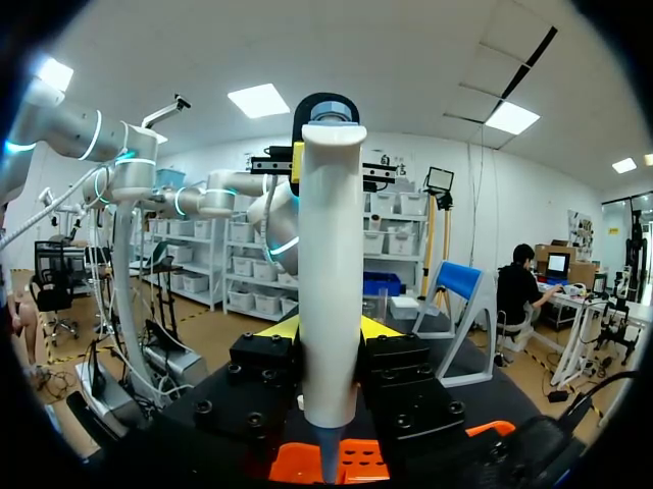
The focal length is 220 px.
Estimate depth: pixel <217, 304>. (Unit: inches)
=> Roughly 108.5 in from the viewpoint.
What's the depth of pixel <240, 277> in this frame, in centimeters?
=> It's roughly 244.1 cm from the lens.
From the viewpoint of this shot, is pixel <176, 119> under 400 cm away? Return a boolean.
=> true
